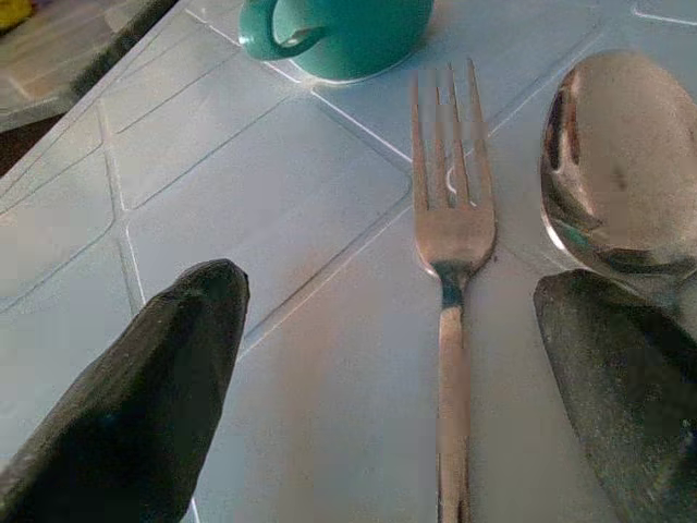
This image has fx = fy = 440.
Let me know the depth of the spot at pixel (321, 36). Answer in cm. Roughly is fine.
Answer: The depth is 17 centimetres.
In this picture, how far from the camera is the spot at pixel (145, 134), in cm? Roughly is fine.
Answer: I'd say 24 centimetres.
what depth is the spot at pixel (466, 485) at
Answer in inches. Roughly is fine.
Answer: 3 inches, roughly.
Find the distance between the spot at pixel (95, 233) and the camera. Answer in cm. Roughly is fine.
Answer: About 19 centimetres.
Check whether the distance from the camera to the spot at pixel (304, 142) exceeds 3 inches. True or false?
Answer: True
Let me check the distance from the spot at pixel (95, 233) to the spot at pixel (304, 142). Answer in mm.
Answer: Somewhere around 100 millimetres.
